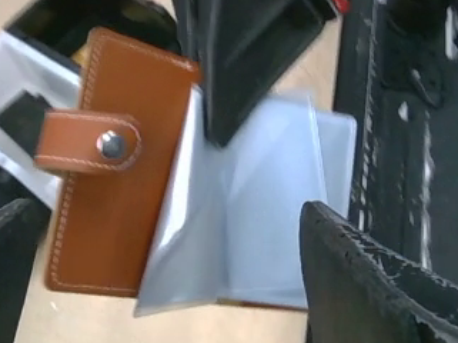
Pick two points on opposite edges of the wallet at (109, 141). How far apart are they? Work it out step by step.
Actual span ~ 10.2 cm
Edges: (67, 291), (138, 41)
Apparent span = sqrt((138 - 67)**2 + (291 - 41)**2) = 260 px
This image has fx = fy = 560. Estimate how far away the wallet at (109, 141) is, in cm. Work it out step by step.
Depth = focal length * actual span / apparent span = 560 * 10.2 / 260 = 22.0 cm
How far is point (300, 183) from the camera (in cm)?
26.1
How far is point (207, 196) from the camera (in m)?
0.239
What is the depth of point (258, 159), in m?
0.259
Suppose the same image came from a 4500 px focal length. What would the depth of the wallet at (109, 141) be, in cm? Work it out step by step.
Depth = focal length * actual span / apparent span = 4500 * 10.2 / 260 = 176.5 cm
